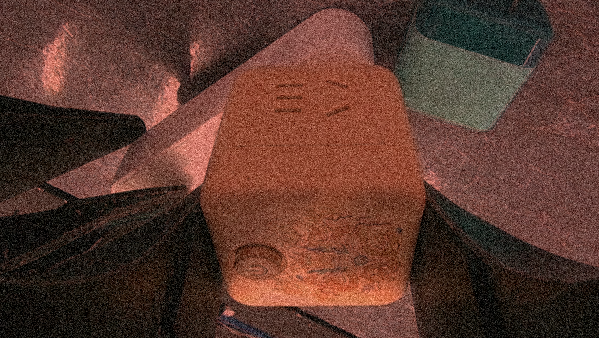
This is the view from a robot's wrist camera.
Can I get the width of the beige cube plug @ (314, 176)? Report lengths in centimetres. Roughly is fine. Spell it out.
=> five centimetres
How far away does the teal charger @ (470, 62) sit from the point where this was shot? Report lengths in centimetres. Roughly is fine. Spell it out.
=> fourteen centimetres
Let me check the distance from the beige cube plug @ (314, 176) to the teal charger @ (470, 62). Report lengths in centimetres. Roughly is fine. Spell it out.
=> seven centimetres
